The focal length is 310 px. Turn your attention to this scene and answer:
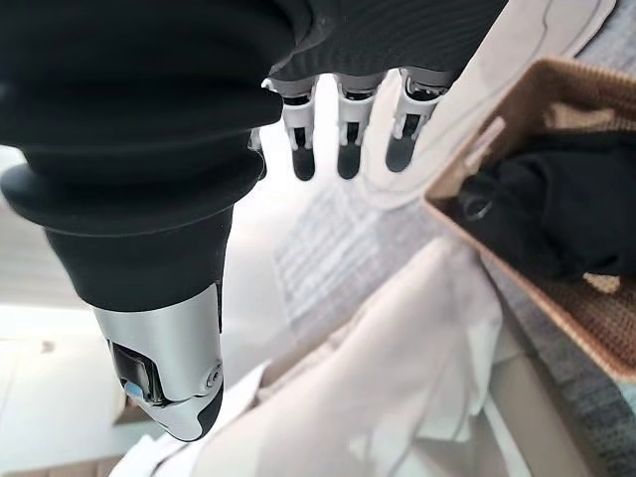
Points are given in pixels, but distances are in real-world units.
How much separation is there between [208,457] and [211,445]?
0.079ft

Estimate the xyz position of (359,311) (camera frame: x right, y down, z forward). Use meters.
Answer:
(0.113, 0.119, 0.641)

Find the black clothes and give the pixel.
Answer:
(556, 199)

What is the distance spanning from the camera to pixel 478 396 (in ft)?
1.32

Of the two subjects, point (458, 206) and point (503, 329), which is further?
point (458, 206)

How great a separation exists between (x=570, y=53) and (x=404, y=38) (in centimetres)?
80.8

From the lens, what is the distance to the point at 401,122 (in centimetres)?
15.4

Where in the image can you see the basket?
[556, 298]

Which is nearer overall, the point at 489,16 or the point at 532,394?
the point at 489,16

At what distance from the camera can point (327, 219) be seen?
3.880ft

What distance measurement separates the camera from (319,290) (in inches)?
44.95

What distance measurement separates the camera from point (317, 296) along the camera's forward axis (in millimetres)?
1147

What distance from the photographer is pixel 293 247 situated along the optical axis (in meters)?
1.35

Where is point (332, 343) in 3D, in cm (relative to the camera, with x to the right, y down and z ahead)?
(6.0, 19.5, 67.5)

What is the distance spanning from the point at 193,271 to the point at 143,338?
0.67 inches

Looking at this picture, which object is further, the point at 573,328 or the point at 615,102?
the point at 615,102

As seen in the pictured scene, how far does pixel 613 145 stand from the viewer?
0.42 metres

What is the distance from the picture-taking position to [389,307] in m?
0.50

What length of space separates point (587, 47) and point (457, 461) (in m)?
0.78
